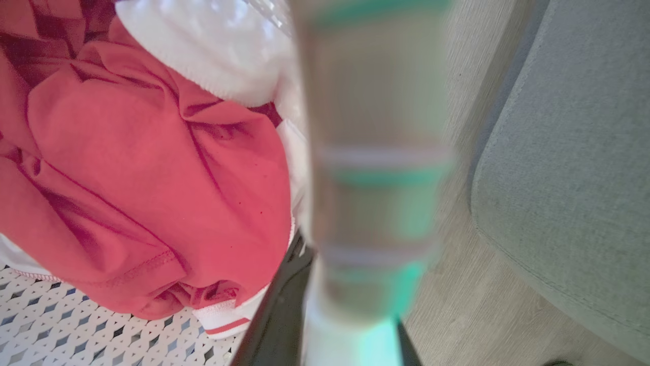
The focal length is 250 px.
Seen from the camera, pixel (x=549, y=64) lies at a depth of twenty-three centimetres.
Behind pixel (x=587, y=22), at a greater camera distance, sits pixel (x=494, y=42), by sixteen centimetres.
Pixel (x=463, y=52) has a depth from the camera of thirty-six centimetres.
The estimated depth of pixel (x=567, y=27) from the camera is twenty-two centimetres.
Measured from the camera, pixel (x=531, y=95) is twenty-four centimetres away.
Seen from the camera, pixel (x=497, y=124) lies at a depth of twenty-six centimetres.
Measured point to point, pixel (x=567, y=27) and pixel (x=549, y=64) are four centimetres apart.
